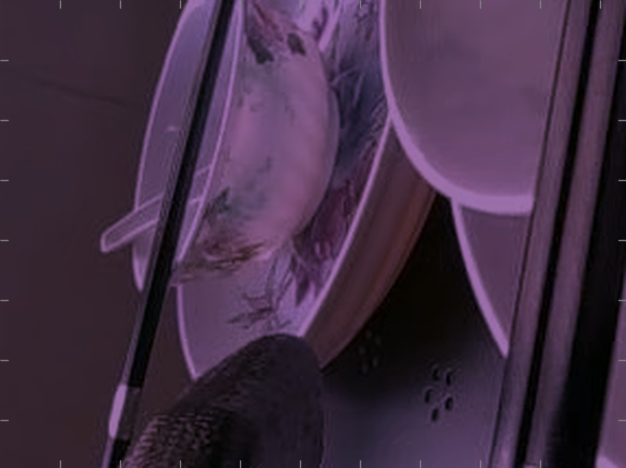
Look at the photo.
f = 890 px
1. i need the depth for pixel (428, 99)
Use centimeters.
17.8
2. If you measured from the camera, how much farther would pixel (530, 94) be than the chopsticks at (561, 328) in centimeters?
8.4
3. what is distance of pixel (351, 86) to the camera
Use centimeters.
34.0
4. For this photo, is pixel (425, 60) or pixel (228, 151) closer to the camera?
pixel (425, 60)
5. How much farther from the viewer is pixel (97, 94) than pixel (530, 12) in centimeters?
38.3
